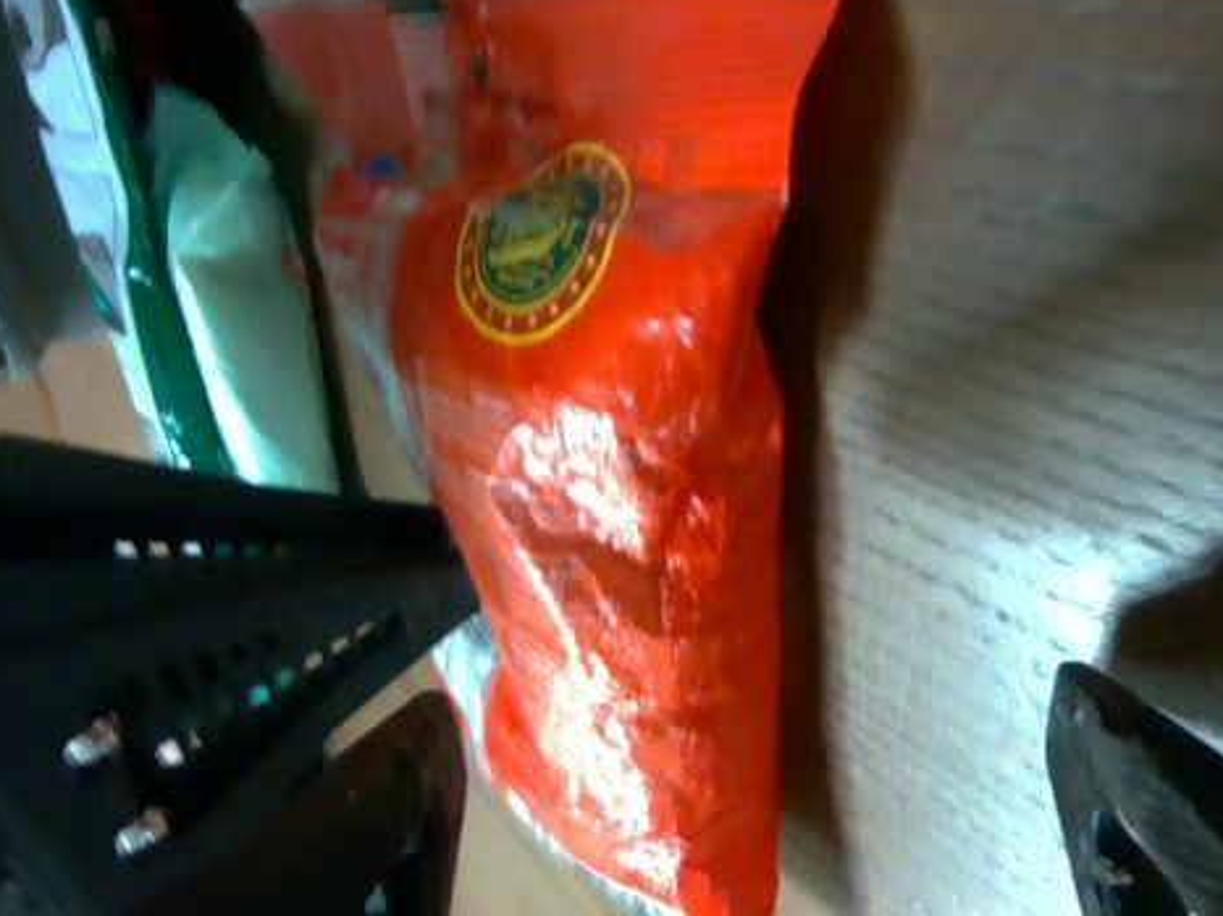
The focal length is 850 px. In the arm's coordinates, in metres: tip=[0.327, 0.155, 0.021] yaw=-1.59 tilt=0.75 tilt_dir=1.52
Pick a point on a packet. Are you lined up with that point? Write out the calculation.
Packet: pixel (552, 195)
Spot straight below the gripper: (906, 619)
Gap right in the picture ≈ -0.046 m
Gap up in the picture ≈ 0.054 m
Picture right, in the arm's axes = (cos(yaw), sin(yaw)) = (cos(-1.59), sin(-1.59)) = (-0.019, -1.000)
Picture up, in the arm's axes = (-sin(yaw), cos(yaw)) = (1.000, -0.019)
Move = gap right · picture right + gap up · picture up = -0.046 · (-0.019, -1.000) + 0.054 · (1.000, -0.019) = (0.055, 0.045) m
Target = tip + move = (0.327, 0.155) + (0.055, 0.045) = (0.382, 0.200) m
Length of the move = √(0.055² + 0.045²) = 0.071 m
Lined up (within 0.02 m)? 0.071 ≥ 0.02, so no
